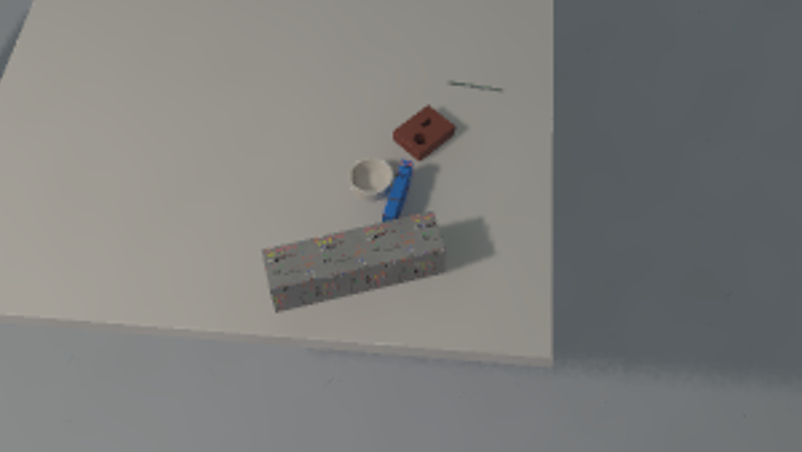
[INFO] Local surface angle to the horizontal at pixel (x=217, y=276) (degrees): 0
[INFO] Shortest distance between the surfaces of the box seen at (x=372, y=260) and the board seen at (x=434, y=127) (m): 0.120
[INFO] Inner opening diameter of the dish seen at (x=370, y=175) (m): 0.052
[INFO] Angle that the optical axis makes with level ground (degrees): 58
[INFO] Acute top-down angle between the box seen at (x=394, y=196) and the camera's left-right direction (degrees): 75
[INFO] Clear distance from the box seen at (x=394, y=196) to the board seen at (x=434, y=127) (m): 0.026
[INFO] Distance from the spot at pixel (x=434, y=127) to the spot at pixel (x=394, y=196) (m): 0.138
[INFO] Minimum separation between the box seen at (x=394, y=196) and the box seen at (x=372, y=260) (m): 0.018
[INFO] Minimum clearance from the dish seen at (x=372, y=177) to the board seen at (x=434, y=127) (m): 0.046
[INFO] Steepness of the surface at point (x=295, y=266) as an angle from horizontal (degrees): 0
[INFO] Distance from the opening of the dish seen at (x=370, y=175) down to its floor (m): 0.023
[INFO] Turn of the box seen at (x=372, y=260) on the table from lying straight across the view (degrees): 15
